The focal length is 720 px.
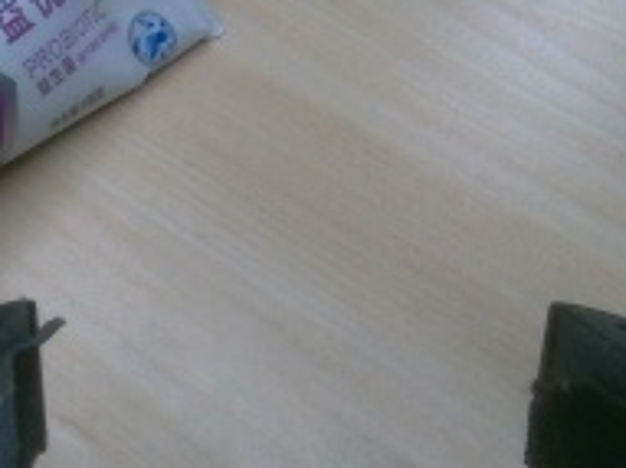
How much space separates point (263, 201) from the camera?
16.2 centimetres

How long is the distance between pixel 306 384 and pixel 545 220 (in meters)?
0.069

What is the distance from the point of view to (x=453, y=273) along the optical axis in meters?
0.158

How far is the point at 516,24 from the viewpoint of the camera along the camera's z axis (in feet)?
0.676

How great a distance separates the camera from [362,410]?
0.452 feet

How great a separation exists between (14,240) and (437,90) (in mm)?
110

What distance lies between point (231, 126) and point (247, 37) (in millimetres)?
31

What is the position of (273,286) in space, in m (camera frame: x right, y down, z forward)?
(-0.009, 0.011, 0.150)

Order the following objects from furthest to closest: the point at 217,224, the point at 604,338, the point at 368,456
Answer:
the point at 217,224 > the point at 368,456 > the point at 604,338

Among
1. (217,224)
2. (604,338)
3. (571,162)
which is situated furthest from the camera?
(571,162)

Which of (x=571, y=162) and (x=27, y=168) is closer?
(x=27, y=168)

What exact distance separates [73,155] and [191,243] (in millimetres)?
37

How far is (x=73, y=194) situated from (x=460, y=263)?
8.7cm

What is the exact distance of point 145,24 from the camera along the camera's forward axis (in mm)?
167

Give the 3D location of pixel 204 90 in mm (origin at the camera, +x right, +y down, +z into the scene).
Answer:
(-27, -36, 179)

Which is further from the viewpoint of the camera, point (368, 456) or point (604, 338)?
point (368, 456)

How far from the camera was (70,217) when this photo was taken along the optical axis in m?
0.153

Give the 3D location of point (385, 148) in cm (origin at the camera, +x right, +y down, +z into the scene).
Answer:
(1.7, -2.0, 17.6)

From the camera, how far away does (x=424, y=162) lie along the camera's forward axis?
17.5 centimetres

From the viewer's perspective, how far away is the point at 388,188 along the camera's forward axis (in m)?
0.169

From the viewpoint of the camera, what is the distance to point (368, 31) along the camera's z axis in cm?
19.8

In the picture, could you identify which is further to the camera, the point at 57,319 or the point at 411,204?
the point at 411,204

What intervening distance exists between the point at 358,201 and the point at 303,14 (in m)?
0.063
